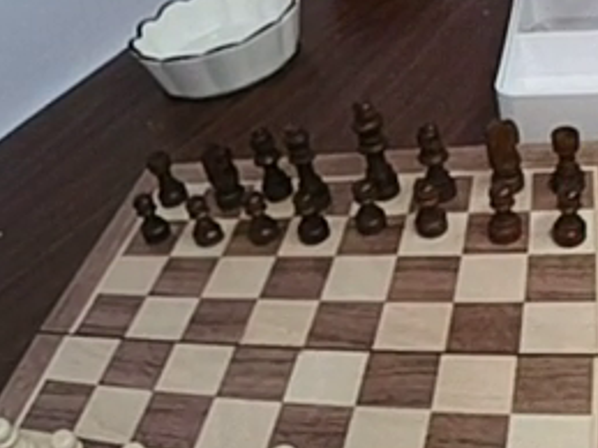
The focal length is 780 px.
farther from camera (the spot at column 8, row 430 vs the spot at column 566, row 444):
the spot at column 8, row 430
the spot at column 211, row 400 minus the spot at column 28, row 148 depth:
-11 inches
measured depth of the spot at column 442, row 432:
11 inches
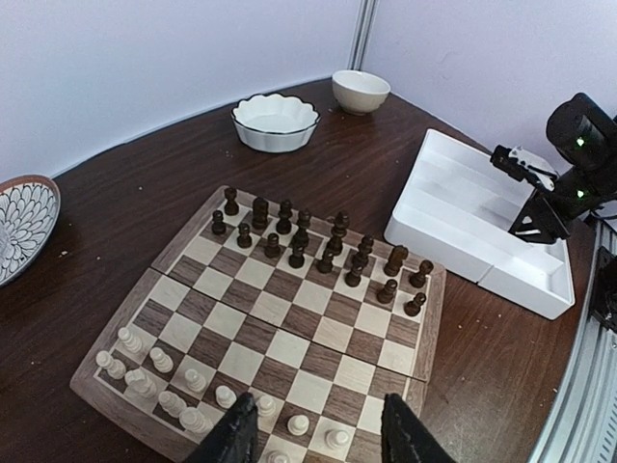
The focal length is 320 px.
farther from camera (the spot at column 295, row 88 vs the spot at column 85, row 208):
the spot at column 295, row 88
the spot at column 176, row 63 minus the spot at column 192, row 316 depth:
8 inches
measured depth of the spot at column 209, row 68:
21 inches
